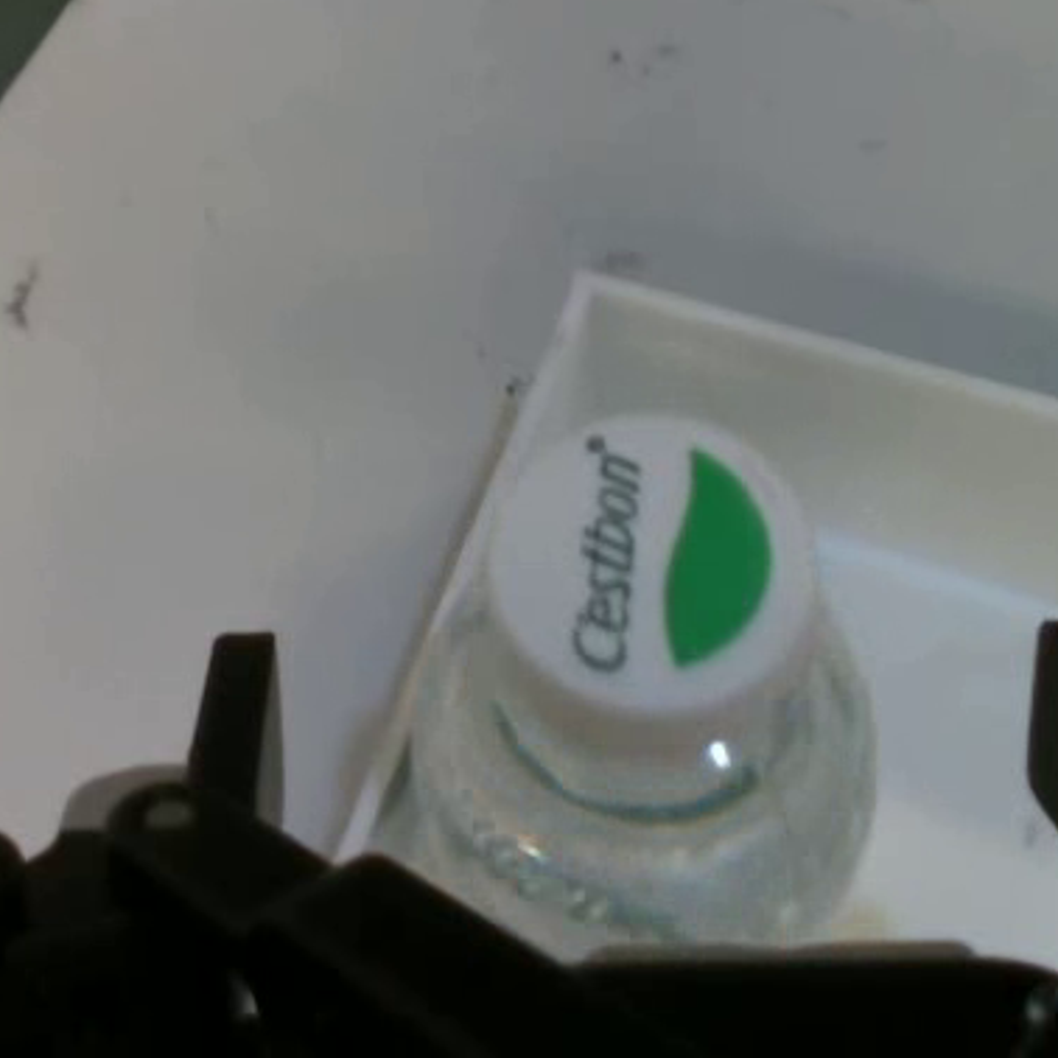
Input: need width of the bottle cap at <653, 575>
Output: I'd say 3.1 centimeters.
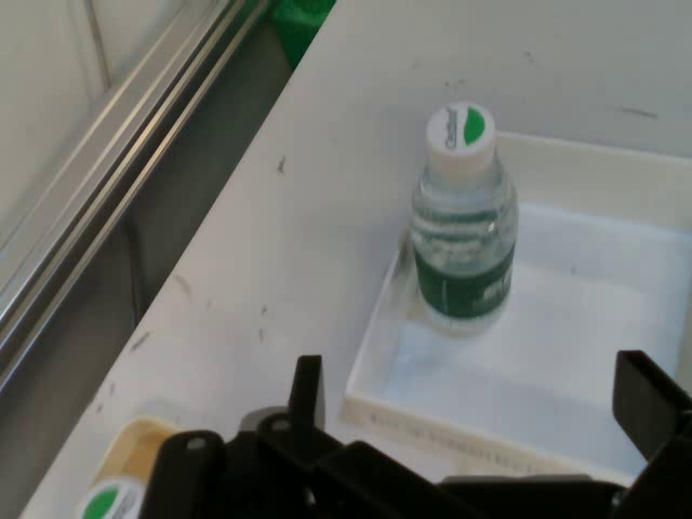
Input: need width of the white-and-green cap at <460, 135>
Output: I'd say 3.1 centimeters.
